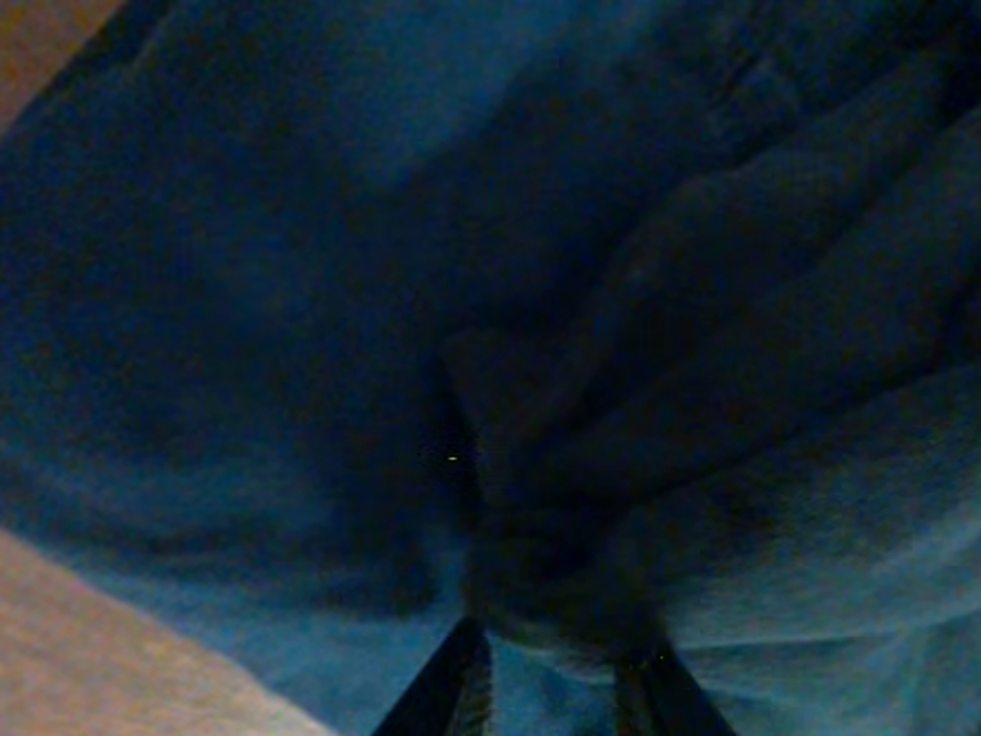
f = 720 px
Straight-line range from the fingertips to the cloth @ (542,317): 5 centimeters.
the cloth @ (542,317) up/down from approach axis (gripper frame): Up: 3 centimeters.
